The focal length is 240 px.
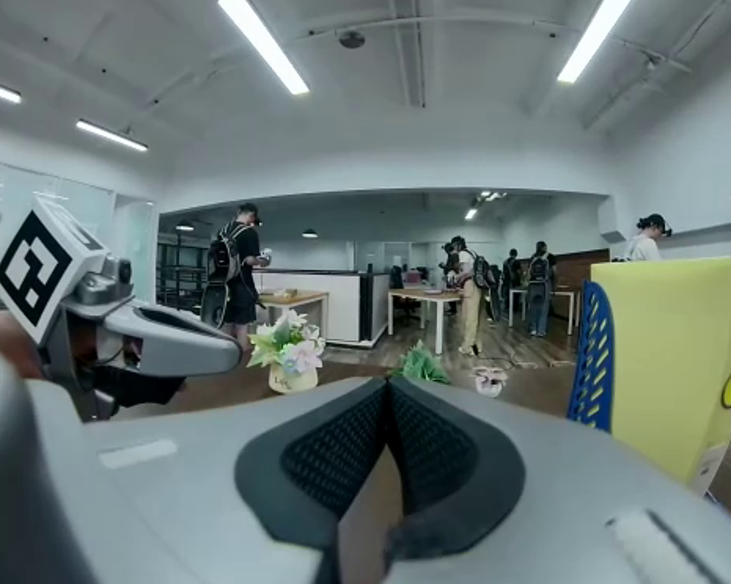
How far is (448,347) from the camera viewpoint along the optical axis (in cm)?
303.3

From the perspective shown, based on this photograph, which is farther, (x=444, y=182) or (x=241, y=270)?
(x=444, y=182)

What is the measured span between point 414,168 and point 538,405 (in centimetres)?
289.5

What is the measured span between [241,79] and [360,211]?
139.75 inches

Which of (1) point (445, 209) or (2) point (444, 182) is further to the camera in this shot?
(1) point (445, 209)

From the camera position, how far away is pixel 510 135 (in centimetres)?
228.6

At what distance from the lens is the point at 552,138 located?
211.6cm

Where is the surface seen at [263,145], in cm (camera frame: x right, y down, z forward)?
(-169.5, -229.5, 323.9)

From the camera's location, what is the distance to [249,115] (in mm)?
3083

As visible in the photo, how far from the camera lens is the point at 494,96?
2.17 m

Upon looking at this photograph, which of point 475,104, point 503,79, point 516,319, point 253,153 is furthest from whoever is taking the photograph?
point 516,319

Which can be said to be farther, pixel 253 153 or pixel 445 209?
pixel 445 209

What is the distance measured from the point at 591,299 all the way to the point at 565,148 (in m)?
3.43

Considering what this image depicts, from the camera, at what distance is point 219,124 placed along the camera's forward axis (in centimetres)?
328.3

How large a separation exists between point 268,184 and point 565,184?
13.634 ft

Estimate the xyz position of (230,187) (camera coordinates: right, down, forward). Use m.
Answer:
(-2.295, -1.673, 3.473)

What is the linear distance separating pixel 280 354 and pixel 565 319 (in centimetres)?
499.0

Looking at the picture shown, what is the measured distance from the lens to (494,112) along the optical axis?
7.535 feet

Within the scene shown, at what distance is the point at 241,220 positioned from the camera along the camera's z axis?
7.295 feet

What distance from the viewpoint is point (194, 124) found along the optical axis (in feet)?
10.46

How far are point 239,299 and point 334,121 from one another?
272.8cm

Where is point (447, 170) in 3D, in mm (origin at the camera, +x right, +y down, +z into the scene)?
(1002, -1500, 2572)

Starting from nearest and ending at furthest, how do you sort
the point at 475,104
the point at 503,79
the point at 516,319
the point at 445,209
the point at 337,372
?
1. the point at 337,372
2. the point at 503,79
3. the point at 475,104
4. the point at 516,319
5. the point at 445,209
